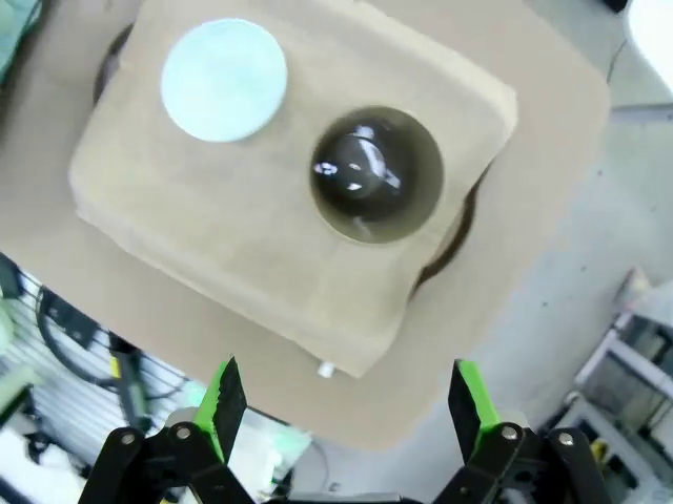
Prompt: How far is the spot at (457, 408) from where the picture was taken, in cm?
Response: ~11.9 cm

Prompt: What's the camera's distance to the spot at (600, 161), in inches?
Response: ~50.5 in

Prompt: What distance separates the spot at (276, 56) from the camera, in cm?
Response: ~29.4 cm

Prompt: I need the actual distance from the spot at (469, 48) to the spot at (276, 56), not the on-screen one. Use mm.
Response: ~204 mm

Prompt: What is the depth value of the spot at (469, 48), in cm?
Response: ~34.5 cm

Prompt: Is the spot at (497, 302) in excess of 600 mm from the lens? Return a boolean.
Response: false

